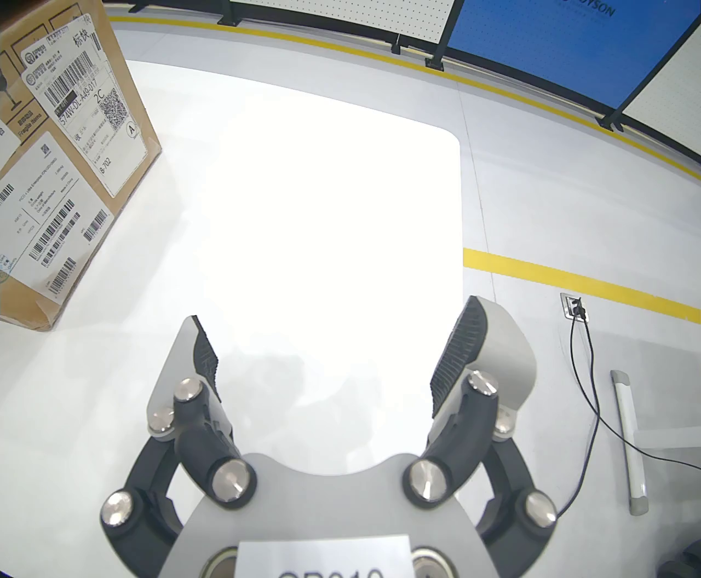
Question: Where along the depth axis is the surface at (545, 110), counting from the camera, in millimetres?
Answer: 1813 millimetres

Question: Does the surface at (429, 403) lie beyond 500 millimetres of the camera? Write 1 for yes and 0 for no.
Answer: 0

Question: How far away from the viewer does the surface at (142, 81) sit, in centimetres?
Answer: 36.7 centimetres

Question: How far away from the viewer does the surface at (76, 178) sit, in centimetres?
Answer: 21.6 centimetres

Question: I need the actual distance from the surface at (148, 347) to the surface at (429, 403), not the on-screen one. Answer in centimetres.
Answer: 24.5 centimetres

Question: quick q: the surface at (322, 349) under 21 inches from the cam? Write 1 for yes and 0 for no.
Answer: 1

